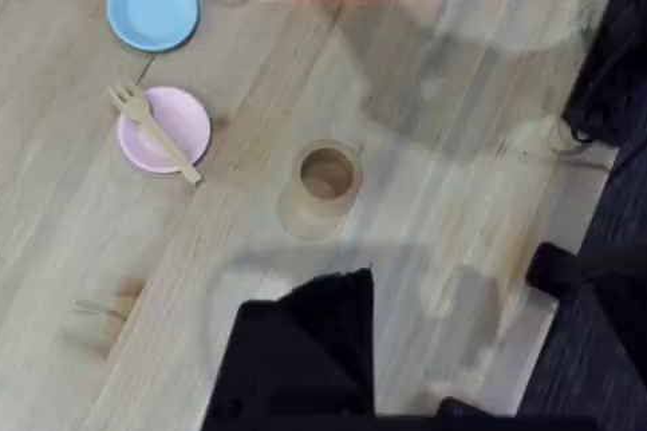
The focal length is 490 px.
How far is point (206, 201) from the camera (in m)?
0.444
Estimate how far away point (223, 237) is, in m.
0.443
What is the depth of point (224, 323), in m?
0.435
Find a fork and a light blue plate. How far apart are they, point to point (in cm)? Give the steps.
Fork: pixel (126, 94), depth ~ 43.2 cm
Light blue plate: pixel (153, 24), depth ~ 45.1 cm
Difference in the image plane ~ 7.2 cm
Depth difference = 45.1 - 43.2 = 1.9 cm
Straight-line distance = sqrt(difference in the image plane**2 + depth difference**2) = sqrt(7.2**2 + 1.9**2) = 7.4 cm
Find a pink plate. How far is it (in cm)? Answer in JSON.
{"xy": [180, 113], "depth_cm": 44.3}
